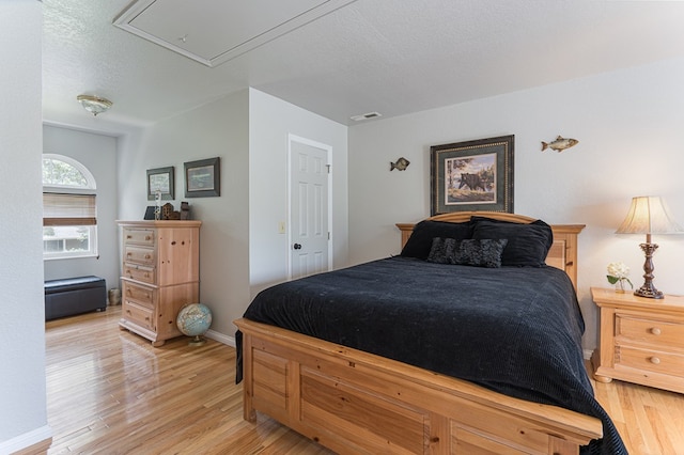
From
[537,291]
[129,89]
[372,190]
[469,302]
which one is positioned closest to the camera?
[469,302]

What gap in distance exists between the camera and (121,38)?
2.21 m

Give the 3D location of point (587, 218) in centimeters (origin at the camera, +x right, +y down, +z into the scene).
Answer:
(219, -8, 284)

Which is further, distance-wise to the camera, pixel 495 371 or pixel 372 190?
pixel 372 190

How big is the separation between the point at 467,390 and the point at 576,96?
294cm

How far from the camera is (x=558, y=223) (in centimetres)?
297

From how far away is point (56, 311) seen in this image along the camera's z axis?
3.87 meters

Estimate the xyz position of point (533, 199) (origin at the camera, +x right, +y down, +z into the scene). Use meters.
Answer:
(1.86, -0.27, 3.08)

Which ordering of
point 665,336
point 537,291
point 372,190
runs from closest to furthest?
point 537,291, point 665,336, point 372,190

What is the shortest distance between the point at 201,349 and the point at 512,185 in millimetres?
3457

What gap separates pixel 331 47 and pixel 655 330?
3.05 m

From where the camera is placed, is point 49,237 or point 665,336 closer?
point 665,336

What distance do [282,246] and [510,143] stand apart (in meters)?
2.54

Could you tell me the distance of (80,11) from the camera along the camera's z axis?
192cm

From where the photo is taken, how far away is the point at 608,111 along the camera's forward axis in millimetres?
2736

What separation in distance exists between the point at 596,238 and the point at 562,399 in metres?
2.36

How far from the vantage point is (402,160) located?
385cm

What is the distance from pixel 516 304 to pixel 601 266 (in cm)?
202

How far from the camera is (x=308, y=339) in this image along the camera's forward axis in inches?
65.1

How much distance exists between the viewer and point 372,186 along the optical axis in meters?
4.11

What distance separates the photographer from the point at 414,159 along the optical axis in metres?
3.77

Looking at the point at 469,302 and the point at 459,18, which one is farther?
the point at 459,18

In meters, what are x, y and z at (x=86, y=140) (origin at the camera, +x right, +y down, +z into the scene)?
(-3.72, -1.27, 4.62)
